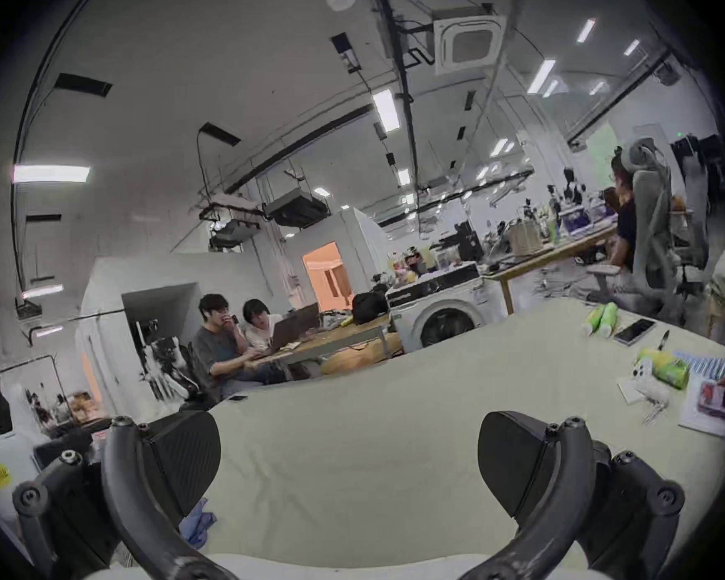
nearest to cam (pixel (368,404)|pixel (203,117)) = pixel (368,404)
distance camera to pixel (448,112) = 18.8 feet
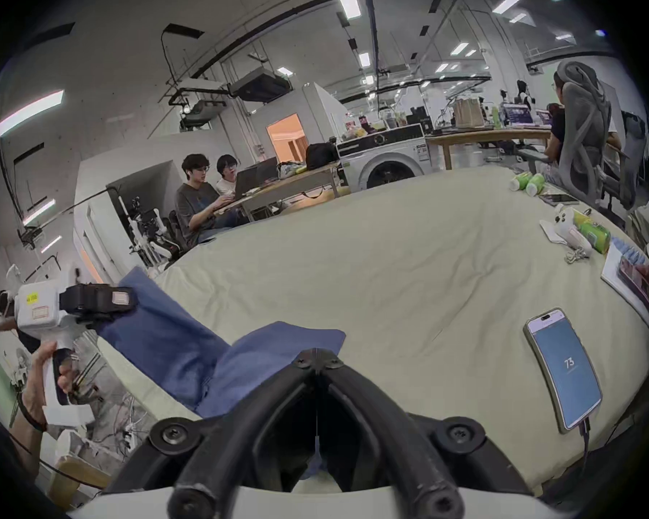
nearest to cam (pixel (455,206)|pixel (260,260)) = pixel (455,206)
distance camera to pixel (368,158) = 4.0 feet
